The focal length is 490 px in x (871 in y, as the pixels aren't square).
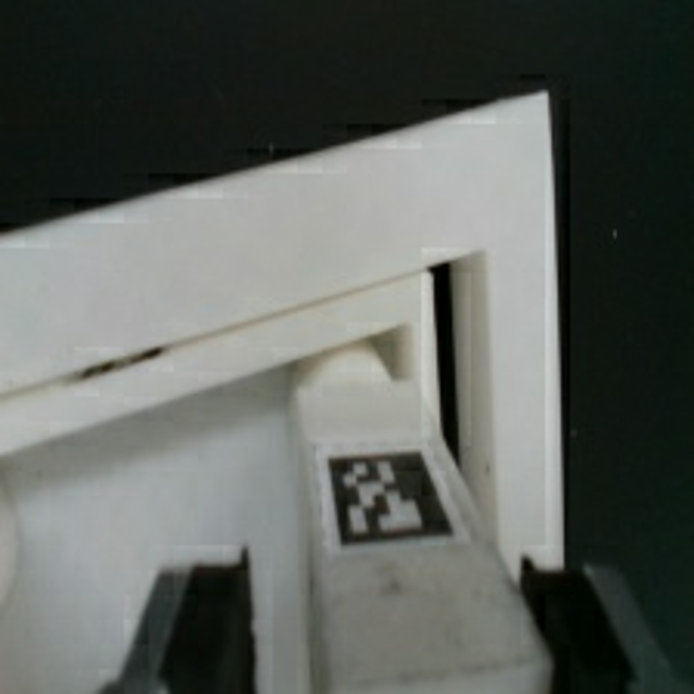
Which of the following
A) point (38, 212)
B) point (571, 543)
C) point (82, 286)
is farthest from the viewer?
point (571, 543)

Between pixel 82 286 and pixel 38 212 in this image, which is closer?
pixel 82 286

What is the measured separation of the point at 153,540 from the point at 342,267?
0.260 feet

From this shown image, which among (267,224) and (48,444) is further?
(48,444)

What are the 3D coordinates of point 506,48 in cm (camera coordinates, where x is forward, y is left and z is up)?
(15.5, -4.9, 5.2)

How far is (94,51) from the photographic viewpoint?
0.136 m

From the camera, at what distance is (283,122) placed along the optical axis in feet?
0.481

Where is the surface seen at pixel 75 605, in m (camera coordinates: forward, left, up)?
(0.151, 0.085, -0.046)

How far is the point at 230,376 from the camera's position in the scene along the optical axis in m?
0.125

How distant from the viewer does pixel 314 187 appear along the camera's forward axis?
121 millimetres

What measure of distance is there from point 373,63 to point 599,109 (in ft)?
0.252

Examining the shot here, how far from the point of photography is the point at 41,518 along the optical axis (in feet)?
0.478

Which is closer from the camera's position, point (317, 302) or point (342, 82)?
point (317, 302)

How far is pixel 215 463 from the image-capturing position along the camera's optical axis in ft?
0.501

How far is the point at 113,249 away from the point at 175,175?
0.106 ft

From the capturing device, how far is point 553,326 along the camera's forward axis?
0.137 metres

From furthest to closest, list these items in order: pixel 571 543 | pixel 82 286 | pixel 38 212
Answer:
pixel 571 543 → pixel 38 212 → pixel 82 286

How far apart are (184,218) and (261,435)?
0.168 ft

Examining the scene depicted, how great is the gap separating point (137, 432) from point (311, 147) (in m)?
0.071

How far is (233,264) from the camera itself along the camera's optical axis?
0.120m

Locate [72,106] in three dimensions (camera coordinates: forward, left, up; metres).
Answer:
(0.137, 0.078, 0.037)

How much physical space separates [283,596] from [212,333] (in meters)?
0.062

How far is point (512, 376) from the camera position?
5.39 inches
